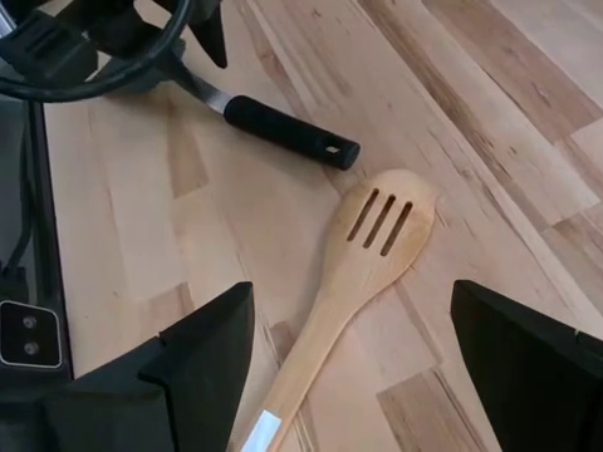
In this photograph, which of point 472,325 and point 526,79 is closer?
point 472,325

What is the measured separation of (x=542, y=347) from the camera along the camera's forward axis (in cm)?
6.8

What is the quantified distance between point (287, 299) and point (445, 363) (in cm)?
10.5

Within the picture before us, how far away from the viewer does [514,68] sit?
0.985 ft

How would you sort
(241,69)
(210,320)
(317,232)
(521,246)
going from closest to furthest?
(210,320) < (521,246) < (317,232) < (241,69)

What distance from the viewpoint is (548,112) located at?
278 mm

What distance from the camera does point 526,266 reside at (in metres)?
0.240

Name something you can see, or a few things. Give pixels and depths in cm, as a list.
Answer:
- spoon [377,239]: 26.3 cm

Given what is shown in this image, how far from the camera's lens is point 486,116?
11.39 inches

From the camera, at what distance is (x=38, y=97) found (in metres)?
0.219

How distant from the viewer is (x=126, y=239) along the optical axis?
0.326 metres

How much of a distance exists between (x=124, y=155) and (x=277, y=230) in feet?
0.553

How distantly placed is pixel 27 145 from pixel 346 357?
371 mm

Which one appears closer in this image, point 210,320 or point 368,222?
point 210,320

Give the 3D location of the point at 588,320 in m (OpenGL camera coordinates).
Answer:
(0.161, -0.053, -0.219)

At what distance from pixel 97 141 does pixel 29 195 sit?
0.246 feet

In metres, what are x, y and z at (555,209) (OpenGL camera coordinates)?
(0.161, 0.011, -0.249)

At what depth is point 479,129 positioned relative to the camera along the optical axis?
28.6cm
